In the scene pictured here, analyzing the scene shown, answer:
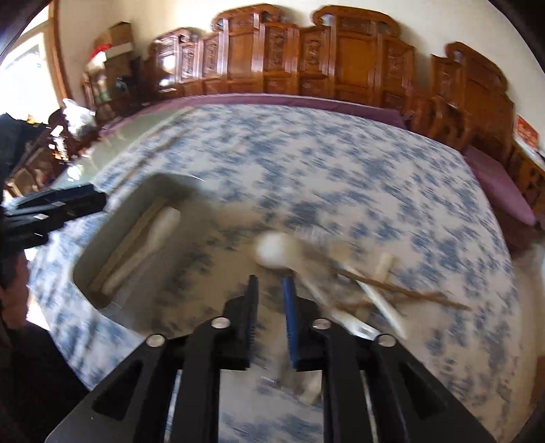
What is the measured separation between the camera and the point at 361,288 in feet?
0.704

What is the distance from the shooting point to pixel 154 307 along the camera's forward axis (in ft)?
0.668

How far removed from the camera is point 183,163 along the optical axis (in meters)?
0.407

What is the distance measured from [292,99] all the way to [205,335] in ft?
4.016

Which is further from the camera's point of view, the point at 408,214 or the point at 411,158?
the point at 411,158

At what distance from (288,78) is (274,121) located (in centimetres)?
82.7

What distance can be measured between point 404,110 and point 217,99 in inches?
45.03

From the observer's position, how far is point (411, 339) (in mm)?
166

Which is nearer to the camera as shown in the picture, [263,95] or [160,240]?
[160,240]

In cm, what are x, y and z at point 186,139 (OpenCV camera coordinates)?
(-22.2, -21.6, 49.3)

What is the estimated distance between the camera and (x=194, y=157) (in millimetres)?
422

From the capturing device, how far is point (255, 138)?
0.462m

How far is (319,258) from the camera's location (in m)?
0.244

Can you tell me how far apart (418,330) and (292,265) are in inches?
6.59

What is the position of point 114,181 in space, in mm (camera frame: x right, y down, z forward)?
(-377, -100, 397)

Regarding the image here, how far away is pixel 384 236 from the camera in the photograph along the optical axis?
261 millimetres

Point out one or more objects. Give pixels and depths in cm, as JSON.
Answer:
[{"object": "tray", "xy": [148, 184], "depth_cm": 29.5}, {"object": "chopsticks", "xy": [403, 291], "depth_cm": 20.4}]

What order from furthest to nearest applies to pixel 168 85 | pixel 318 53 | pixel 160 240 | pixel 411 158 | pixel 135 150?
1. pixel 168 85
2. pixel 318 53
3. pixel 135 150
4. pixel 411 158
5. pixel 160 240
